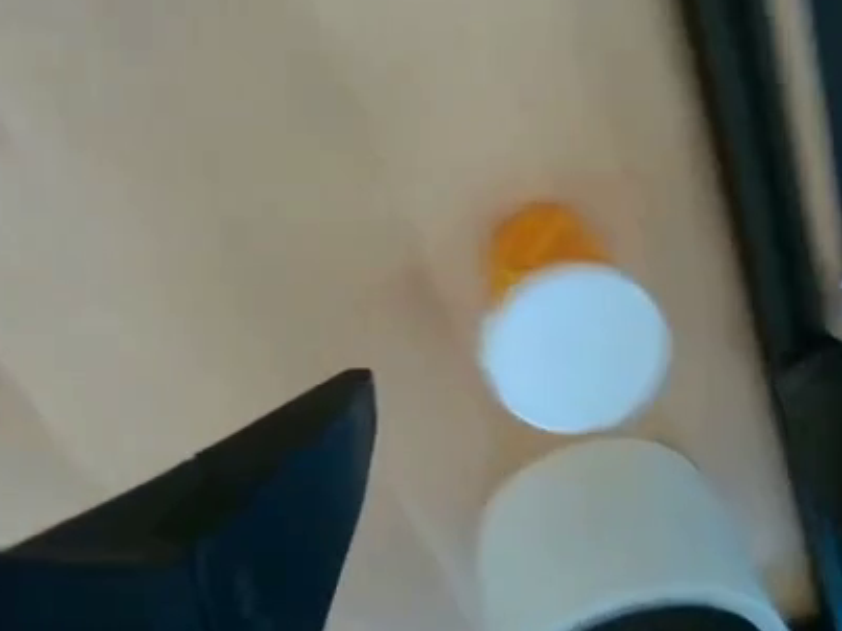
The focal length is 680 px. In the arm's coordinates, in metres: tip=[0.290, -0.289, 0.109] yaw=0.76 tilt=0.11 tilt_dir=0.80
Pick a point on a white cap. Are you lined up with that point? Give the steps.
White cap: at (573, 341)
Going straight down, the gripper lands at: (540, 289)
Error right in the picture ≈ 0.007 m
Error up in the picture ≈ -0.014 m
Picture right, in the arm's axes = (cos(yaw), sin(yaw)) = (cos(0.76), sin(0.76)) = (0.725, 0.689)
Picture up, in the arm's axes = (-sin(yaw), cos(yaw)) = (-0.689, 0.725)
Move = error right × picture right + error up × picture up = 0.007 × (0.725, 0.689) + (-0.014) × (-0.689, 0.725) = (0.015, -0.005) m
New position = tip + move = (0.290, -0.289) + (0.015, -0.005) = (0.305, -0.294) m
Distance to move = √(0.015² + (-0.005)²) = 0.016 m
Lined up (within 0.02 m)? 0.016 < 0.02, so yes
